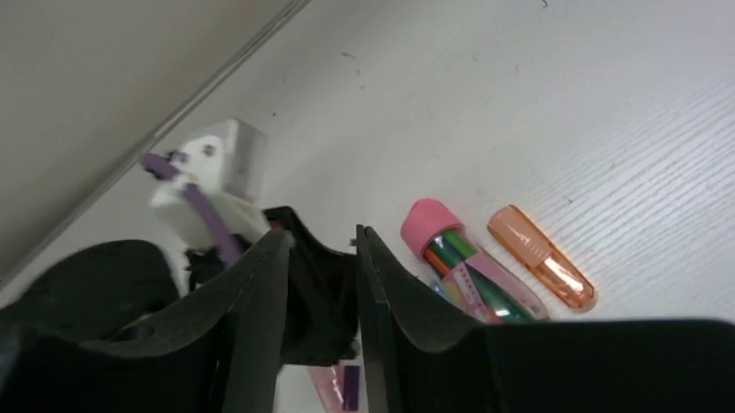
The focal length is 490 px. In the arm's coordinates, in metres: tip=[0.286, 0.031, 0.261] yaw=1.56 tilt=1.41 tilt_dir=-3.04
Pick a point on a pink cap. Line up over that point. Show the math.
Pink cap: at (429, 218)
Where the gripper would land: (544, 346)
Gap right in the image ≈ -0.052 m
Gap up in the image ≈ 0.089 m
Image right, in the arm's axes = (cos(yaw), sin(yaw)) = (cos(1.56), sin(1.56)) = (0.011, 1.000)
Image up, in the arm's axes = (-sin(yaw), cos(yaw)) = (-1.000, 0.011)
Move = gap right × image right + gap up × image up = -0.052 × (0.011, 1.000) + 0.089 × (-1.000, 0.011) = (-0.090, -0.051) m
New position = tip + move = (0.286, 0.031) + (-0.090, -0.051) = (0.196, -0.020) m
Distance to move = √((-0.090)² + (-0.051)²) = 0.103 m
Lined up before moving (within 0.02 m)? 0.103 ≥ 0.02, so no
